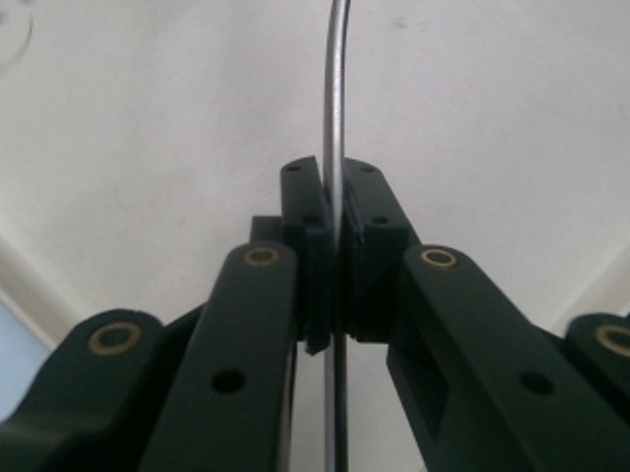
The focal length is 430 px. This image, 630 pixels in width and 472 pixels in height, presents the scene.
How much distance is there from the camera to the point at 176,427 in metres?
0.05

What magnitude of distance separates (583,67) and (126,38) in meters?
0.17

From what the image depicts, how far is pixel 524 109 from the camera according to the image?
0.544 ft

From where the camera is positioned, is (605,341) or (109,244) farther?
(109,244)

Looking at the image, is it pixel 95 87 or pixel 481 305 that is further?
pixel 95 87

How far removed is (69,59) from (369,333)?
0.12 meters

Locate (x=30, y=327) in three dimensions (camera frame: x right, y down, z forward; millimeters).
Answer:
(-84, 27, 122)

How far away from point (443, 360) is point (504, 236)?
11.2 centimetres

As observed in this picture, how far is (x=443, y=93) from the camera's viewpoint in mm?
158

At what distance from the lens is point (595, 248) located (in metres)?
0.17

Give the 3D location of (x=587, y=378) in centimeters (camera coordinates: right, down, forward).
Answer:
(3.9, 2.0, 6.2)

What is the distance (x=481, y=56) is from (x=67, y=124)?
0.478ft

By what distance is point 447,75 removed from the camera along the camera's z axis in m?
0.16

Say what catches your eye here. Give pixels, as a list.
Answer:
- spoon [333,118]

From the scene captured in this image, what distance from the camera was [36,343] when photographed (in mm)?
126

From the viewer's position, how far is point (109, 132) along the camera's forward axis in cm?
12.9

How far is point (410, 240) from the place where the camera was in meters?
0.09

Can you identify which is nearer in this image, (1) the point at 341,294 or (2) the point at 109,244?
(1) the point at 341,294
